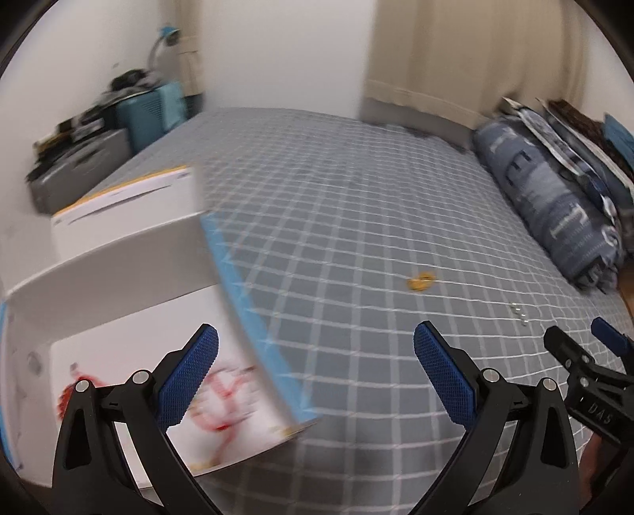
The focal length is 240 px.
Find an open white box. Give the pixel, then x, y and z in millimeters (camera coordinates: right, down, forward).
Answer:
(130, 317), at (-255, 80, 260)

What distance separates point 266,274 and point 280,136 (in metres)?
0.70

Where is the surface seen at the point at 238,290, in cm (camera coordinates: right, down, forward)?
(-6.0, 2.4, 18.5)

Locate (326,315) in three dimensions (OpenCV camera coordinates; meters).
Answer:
(0.015, 0.072, 0.311)

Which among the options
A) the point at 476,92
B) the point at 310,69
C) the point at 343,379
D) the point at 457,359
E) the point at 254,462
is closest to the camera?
the point at 457,359

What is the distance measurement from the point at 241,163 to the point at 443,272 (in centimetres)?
62.0

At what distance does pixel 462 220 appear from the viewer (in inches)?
22.43

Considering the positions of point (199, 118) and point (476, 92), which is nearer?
point (476, 92)

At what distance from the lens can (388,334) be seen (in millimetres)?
296

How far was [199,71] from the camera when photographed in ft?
2.80

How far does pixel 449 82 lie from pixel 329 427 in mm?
1177

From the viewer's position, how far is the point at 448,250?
1.483 ft

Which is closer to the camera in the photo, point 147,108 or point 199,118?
point 147,108

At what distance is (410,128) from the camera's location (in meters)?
0.99

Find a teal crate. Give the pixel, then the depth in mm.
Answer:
(152, 113), 742 mm

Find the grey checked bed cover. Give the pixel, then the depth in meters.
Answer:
[337,206], 0.529 meters

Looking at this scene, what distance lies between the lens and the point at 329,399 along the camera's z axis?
23.3 centimetres

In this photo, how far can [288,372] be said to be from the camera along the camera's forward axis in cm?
25.2

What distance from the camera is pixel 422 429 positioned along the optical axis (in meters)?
0.20

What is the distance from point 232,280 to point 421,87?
1060 millimetres
